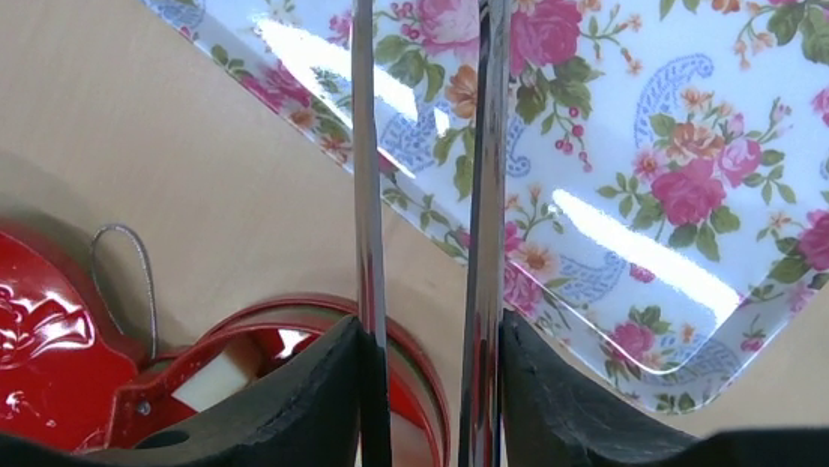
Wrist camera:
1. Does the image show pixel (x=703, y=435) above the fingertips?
no
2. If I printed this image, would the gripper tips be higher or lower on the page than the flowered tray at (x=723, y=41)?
lower
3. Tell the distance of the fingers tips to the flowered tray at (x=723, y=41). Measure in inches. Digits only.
6.0
